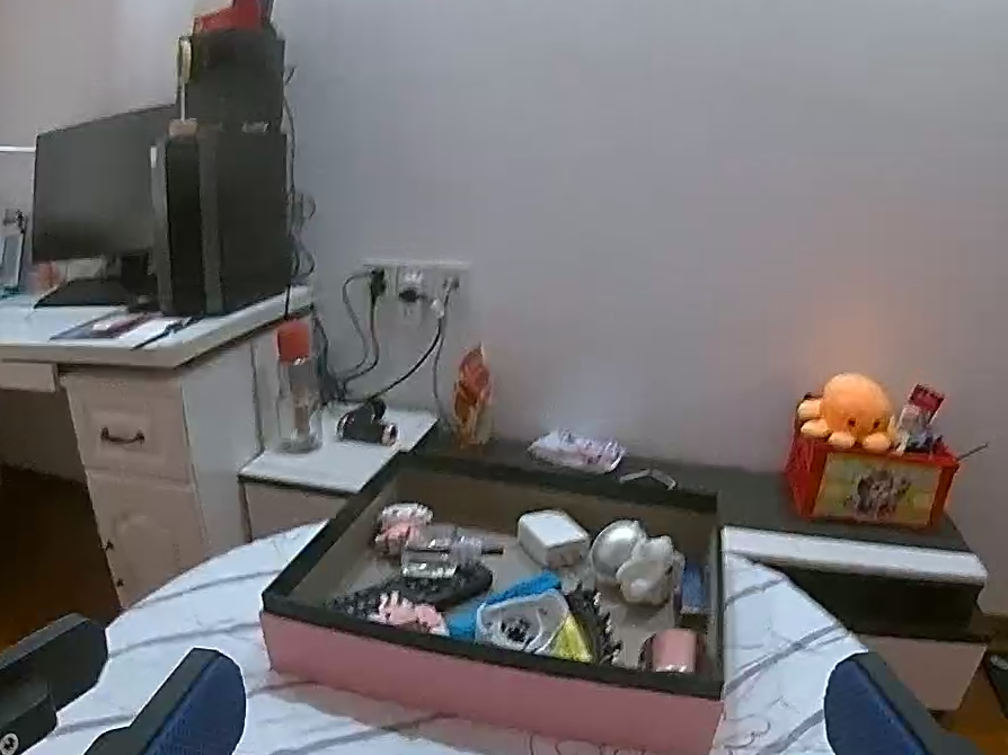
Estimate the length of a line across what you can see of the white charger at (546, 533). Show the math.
Real span ≈ 6.0 cm
Endpoints: (526, 513), (577, 564)
Span in the image = √((577 - 526)² + (564 - 513)²) = 72 px
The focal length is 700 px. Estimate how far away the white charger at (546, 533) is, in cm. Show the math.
Depth = focal length × real span / span in the image = 700 × 6.0 / 72 = 58.3 cm
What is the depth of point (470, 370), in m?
1.444
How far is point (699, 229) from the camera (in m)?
1.333
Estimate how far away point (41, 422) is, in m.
1.915
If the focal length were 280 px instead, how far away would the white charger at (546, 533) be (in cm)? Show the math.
Depth = focal length × real span / span in the image = 280 × 6.0 / 72 = 23.3 cm
